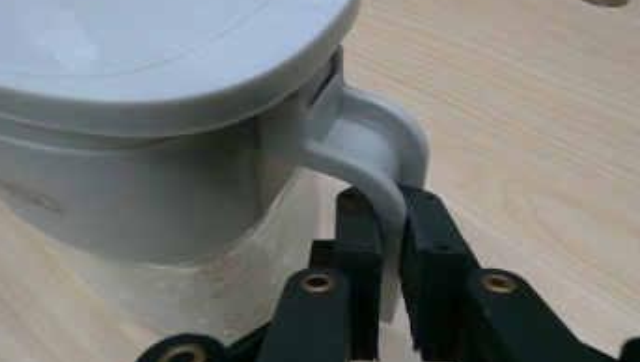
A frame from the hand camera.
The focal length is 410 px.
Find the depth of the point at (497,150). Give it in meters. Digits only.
0.210
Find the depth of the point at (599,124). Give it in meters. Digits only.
0.224
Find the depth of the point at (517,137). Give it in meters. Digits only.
0.216
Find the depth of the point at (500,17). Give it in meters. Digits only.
0.301
